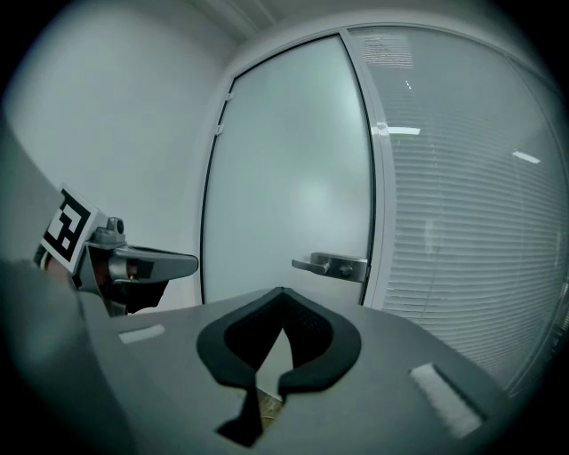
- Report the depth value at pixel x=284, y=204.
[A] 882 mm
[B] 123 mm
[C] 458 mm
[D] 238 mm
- C
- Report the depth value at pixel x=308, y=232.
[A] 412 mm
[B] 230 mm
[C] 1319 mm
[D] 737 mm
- A
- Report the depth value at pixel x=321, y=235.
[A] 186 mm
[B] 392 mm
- B
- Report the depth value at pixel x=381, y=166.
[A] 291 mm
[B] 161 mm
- A
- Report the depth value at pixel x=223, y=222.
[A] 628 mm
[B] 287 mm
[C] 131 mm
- A
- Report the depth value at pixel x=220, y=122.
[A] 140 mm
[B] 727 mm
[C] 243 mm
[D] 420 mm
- B
